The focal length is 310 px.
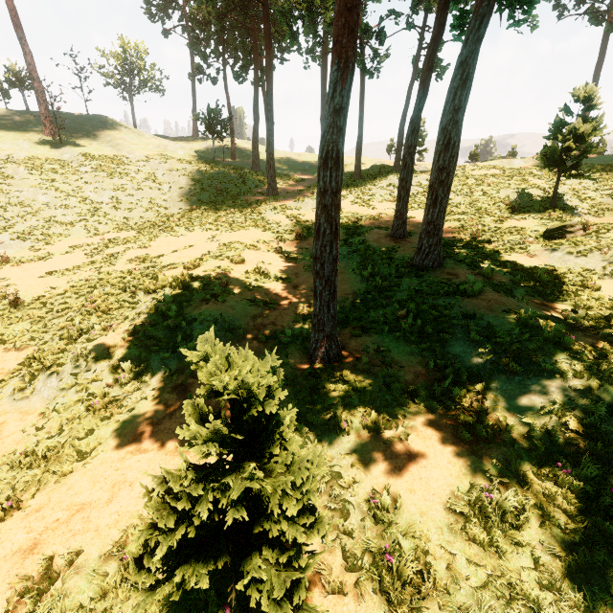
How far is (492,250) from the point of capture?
47.5 feet

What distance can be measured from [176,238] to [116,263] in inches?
167

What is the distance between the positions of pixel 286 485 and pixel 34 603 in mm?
3854

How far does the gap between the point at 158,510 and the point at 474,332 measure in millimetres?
7467

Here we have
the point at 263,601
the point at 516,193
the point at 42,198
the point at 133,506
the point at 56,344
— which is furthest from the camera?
the point at 42,198

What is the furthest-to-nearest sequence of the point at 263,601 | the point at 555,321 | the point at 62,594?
the point at 555,321 > the point at 62,594 > the point at 263,601

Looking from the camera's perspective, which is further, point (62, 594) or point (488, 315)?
point (488, 315)

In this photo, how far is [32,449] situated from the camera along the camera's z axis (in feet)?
20.1

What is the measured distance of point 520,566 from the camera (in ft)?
12.7

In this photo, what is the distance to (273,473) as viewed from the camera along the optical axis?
2828 mm

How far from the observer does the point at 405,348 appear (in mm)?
8055

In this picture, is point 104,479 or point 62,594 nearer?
point 62,594

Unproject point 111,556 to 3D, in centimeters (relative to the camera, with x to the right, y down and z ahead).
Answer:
(-269, 346, 423)

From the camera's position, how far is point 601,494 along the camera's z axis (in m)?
4.36

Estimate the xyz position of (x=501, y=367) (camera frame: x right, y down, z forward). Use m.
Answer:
(4.20, 1.31, 6.61)

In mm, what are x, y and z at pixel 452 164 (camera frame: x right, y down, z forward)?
(4956, -4826, 10398)

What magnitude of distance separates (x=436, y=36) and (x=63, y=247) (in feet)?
78.2

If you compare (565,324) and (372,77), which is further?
(372,77)

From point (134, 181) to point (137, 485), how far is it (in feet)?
98.1

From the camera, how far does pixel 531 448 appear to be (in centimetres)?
503

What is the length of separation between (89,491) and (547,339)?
9374mm

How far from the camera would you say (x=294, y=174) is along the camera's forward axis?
3875cm

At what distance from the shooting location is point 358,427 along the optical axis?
5.70 m
